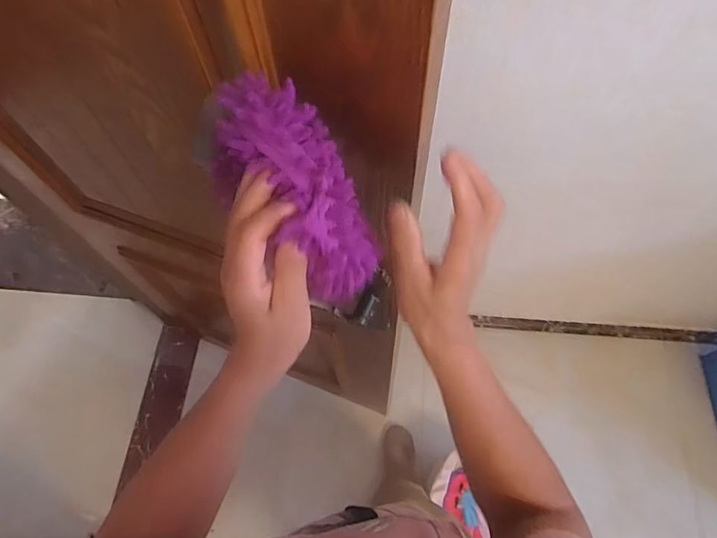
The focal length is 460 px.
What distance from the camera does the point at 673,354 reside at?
59.54 inches

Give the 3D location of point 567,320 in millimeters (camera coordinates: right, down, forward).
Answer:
(665, 165, 1480)

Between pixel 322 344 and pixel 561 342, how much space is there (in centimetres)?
91.5

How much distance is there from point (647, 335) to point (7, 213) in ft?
7.866

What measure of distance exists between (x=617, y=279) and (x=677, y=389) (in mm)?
482

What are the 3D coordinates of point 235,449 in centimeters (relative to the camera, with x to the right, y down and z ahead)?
(-10.2, 15.0, 37.9)

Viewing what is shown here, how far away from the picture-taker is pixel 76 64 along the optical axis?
43.9 centimetres

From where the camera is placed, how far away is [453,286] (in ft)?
1.174

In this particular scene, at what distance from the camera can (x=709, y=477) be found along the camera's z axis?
1.413m

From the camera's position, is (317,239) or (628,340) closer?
(317,239)

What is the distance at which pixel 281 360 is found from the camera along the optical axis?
13.83 inches

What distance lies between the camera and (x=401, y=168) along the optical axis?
37.1 cm

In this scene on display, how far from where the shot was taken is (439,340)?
39.4cm

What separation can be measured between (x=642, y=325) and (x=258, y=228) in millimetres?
1541

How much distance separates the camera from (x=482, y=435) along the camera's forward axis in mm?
418

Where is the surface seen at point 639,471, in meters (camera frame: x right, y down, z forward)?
(0.859, 0.621, 1.430)

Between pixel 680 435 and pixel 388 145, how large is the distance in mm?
1601

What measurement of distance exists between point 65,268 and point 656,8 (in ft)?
6.436

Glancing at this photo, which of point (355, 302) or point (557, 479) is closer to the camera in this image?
point (557, 479)

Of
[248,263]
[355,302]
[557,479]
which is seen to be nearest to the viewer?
[248,263]

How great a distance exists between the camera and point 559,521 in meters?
0.404

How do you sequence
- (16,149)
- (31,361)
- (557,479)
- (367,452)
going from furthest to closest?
(31,361)
(367,452)
(16,149)
(557,479)

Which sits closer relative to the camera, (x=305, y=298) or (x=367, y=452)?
(x=305, y=298)
